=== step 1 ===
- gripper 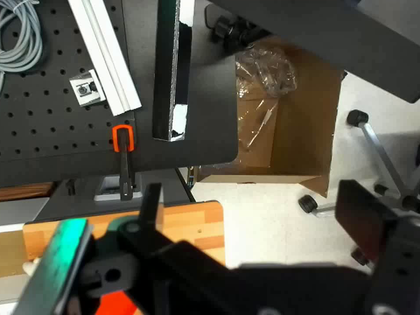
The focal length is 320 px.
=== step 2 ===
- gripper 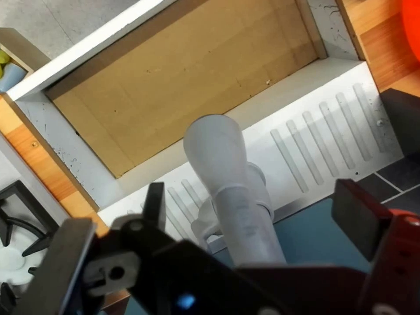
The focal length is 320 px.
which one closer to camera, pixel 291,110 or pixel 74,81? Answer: pixel 291,110
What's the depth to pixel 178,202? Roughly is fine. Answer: 0.37m
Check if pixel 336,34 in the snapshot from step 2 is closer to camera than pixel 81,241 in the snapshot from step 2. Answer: no
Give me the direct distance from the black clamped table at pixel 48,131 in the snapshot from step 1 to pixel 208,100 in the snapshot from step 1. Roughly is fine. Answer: 0.24m
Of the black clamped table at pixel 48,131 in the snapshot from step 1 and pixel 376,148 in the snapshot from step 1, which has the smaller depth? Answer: the black clamped table at pixel 48,131 in the snapshot from step 1
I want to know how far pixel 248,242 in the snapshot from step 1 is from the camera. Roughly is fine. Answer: 1.49m
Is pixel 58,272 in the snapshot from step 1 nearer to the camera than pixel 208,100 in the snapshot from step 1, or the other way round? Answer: pixel 58,272 in the snapshot from step 1
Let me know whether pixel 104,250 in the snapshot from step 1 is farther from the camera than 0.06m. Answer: yes
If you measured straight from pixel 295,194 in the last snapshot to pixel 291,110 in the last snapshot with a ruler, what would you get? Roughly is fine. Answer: 0.10m
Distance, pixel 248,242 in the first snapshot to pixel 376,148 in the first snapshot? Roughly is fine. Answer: 0.69m
